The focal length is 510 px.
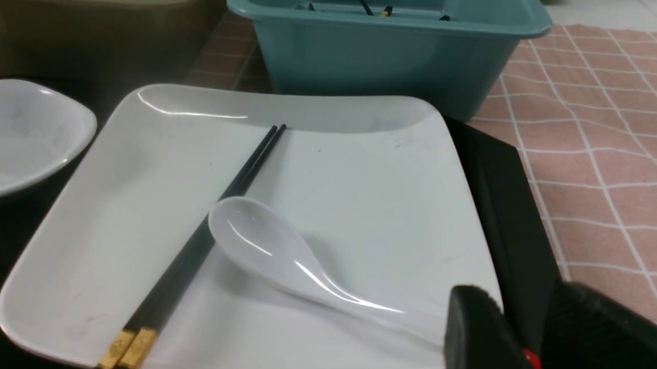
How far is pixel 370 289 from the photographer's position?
276 millimetres

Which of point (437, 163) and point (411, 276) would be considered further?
point (437, 163)

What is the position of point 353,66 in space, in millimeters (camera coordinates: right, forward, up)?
(19, 378, 88)

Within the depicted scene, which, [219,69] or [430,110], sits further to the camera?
[219,69]

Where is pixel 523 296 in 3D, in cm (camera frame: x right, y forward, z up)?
(9.7, 25.5, -5.6)

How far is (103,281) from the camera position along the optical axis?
0.896ft

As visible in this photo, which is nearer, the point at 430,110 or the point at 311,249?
the point at 311,249

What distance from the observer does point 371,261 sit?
291mm

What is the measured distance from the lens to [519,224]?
293 mm

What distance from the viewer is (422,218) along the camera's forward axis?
318mm

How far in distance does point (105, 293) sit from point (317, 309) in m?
0.110

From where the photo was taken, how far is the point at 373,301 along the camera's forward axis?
0.883 ft

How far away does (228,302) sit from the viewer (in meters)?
0.267

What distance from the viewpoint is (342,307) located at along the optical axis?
0.266 meters

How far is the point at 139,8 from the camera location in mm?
356

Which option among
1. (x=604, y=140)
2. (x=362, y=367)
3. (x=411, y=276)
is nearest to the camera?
(x=362, y=367)

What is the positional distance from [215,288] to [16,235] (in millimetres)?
122

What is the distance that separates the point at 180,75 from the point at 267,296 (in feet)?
0.790

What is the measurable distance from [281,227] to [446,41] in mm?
173

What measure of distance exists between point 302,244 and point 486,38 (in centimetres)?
19.0

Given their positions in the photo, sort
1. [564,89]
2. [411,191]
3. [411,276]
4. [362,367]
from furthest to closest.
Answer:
[564,89], [411,191], [411,276], [362,367]

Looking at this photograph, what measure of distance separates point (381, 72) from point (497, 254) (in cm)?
16.6

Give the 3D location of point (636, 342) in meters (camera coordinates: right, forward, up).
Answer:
(0.050, 0.082, -0.026)
